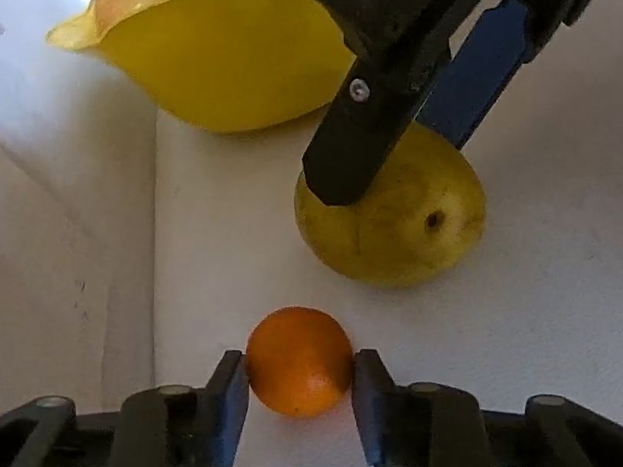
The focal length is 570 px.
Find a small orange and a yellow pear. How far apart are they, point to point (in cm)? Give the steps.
Small orange: at (298, 361), depth ≈ 14.3 cm
Yellow pear: at (394, 220), depth ≈ 14.7 cm
Difference in the image plane ≈ 4.4 cm
Depth difference = 14.7 - 14.3 = 0.4 cm
Total distance = sqrt(difference in the image plane^2 + depth difference^2) = sqrt(4.4^2 + 0.4^2) = 4.4 cm
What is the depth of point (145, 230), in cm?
27.2
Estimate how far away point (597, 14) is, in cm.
22.7
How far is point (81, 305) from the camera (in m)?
0.191
